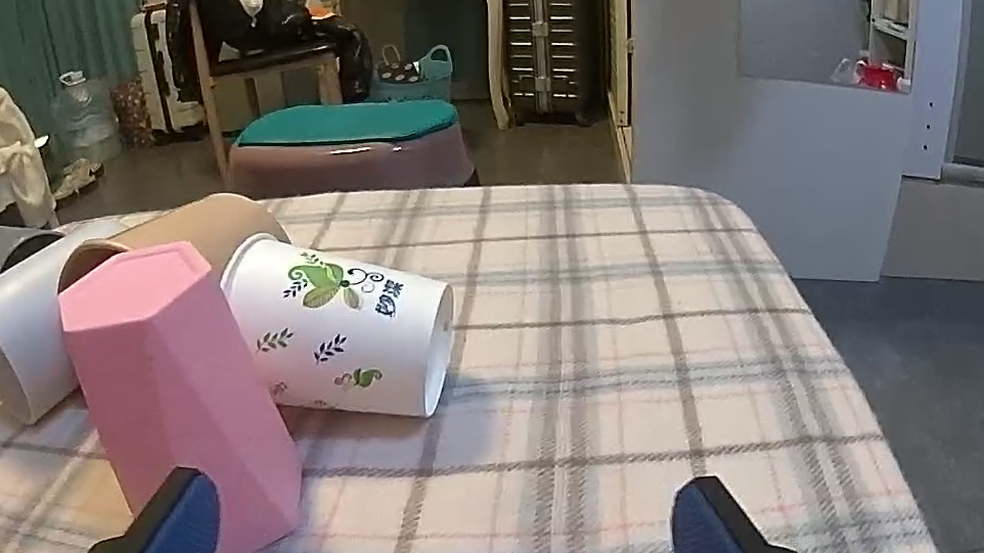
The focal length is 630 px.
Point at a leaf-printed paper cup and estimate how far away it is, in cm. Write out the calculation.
Pixel: (337, 331)
Opposite edges: (312, 406), (352, 259)
Span in pixels = sqrt((352 - 312)^2 + (406 - 259)^2) = 152 px
Physical span: about 5.7 cm
Distance from the camera = focal length * physical span / span in pixels = 630 * 5.7 / 152 = 23.6 cm
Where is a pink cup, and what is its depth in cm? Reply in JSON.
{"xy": [172, 386], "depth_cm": 16.1}
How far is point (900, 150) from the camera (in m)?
1.041
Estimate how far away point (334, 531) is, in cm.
20.2
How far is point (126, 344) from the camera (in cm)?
15.2
